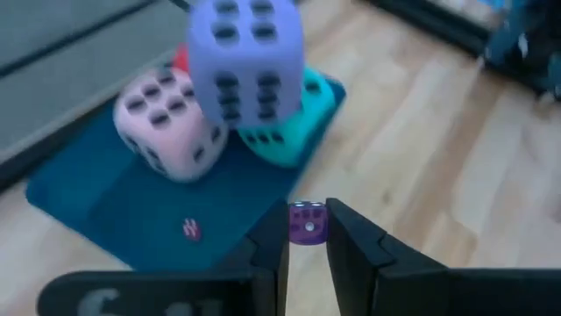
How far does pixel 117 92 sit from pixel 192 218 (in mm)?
183

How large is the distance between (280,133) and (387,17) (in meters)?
0.370

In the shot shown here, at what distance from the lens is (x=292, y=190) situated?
0.311m

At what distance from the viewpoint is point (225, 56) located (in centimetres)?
18.1

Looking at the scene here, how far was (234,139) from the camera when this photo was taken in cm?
33.3

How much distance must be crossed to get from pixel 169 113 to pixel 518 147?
433 millimetres

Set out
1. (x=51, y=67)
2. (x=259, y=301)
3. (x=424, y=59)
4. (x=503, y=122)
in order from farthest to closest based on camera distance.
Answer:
(x=51, y=67) → (x=424, y=59) → (x=503, y=122) → (x=259, y=301)

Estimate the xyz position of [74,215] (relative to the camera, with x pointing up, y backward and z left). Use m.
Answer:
(-0.050, -0.260, 0.193)

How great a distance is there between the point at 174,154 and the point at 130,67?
59.40 inches

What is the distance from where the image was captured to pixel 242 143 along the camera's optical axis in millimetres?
332

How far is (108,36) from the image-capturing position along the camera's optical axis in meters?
1.597

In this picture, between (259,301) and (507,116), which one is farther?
(507,116)

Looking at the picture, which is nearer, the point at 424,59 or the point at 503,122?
the point at 503,122

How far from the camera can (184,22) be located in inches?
67.40

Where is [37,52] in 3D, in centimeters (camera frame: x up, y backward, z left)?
(57.6, -149.3, 130.1)

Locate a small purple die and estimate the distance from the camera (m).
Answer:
(306, 221), 0.099 m

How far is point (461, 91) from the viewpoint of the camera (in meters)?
0.419

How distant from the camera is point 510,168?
0.357 metres
